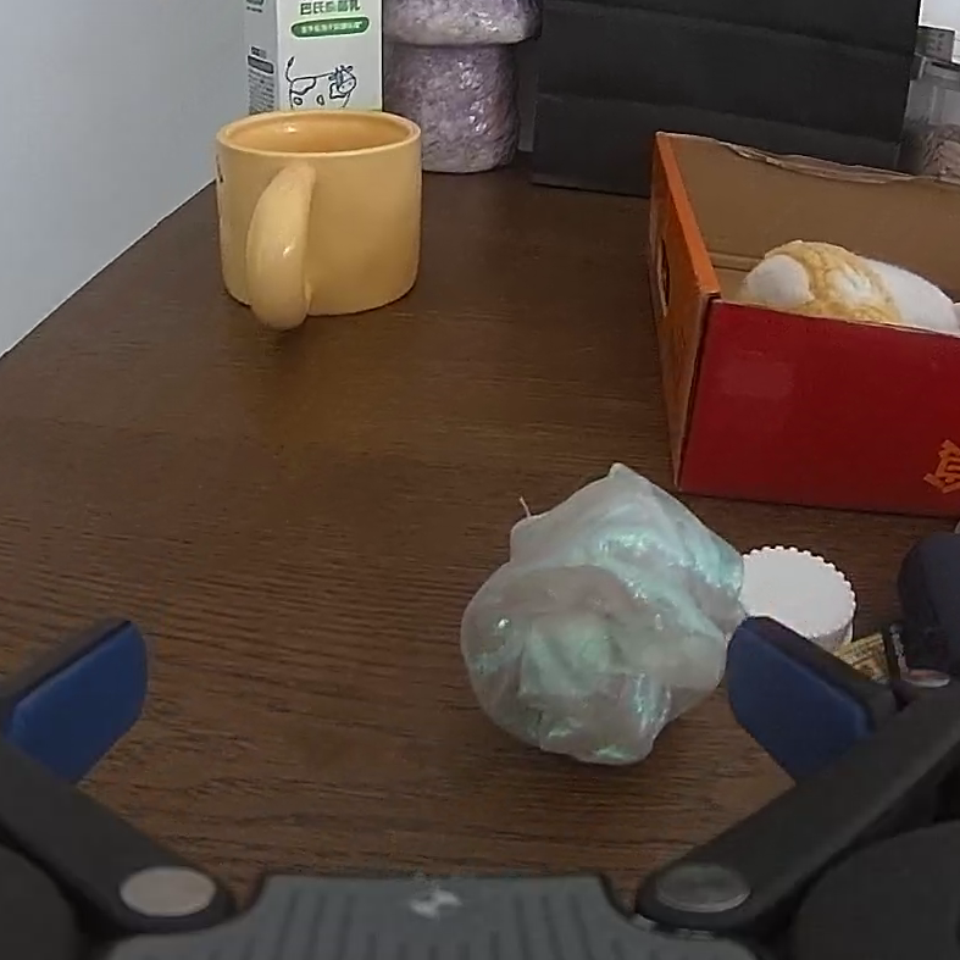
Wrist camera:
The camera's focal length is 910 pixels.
<question>If the left half of the photo were blacked out, could you still see the yellow ceramic mug at (317, 189)?</question>
<answer>no</answer>
<question>From the camera's view, the space between the yellow ceramic mug at (317, 189) and the plush toy at (805, 277) lies on which side of the plush toy at (805, 277), right or left?</question>
<answer>left</answer>
